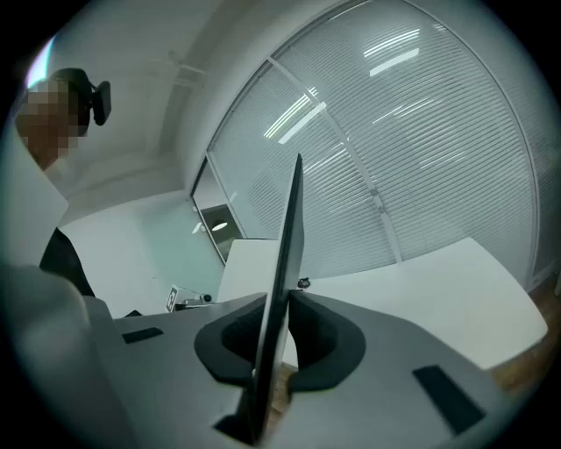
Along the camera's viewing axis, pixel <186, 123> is 1.67 meters out.
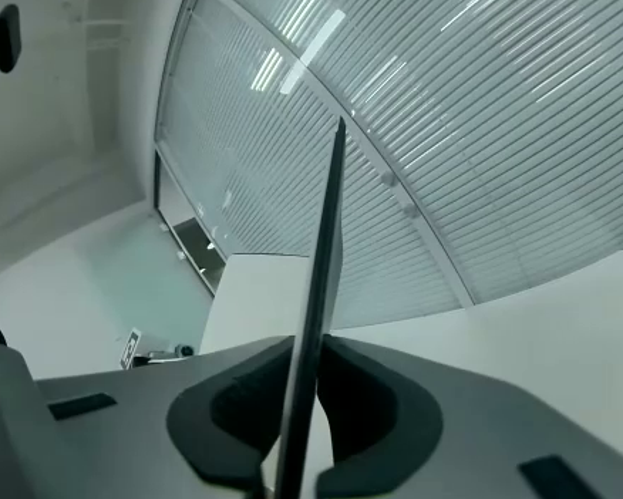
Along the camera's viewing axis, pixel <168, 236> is 2.23 meters out.
